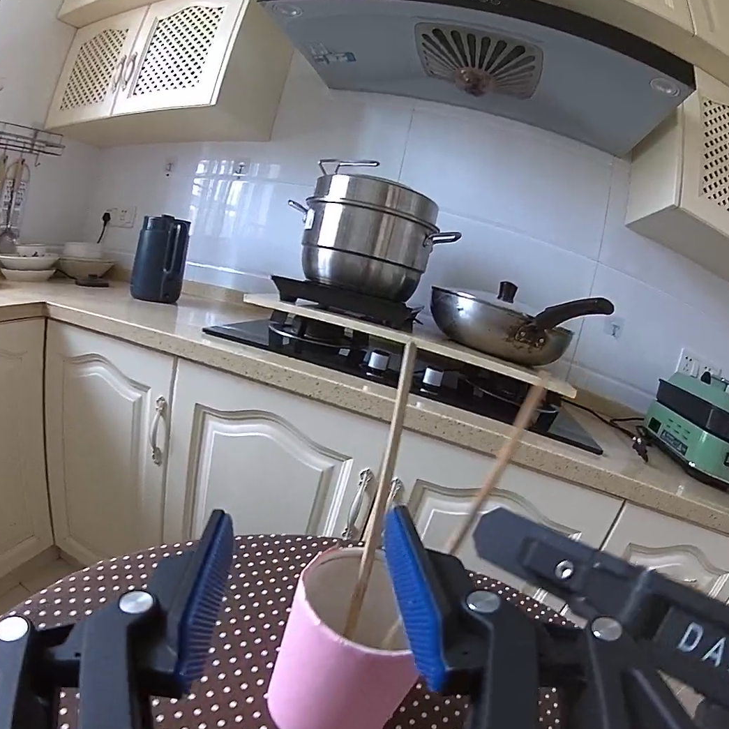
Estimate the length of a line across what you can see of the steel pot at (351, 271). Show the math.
Real size ≈ 23.8 cm
Opposite edges: (302, 259), (416, 287)
Apparent size = √((416 - 302)² + (287 - 259)²) = 117 px
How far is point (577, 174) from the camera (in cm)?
84.4
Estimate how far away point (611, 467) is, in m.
0.539
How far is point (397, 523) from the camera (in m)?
0.113
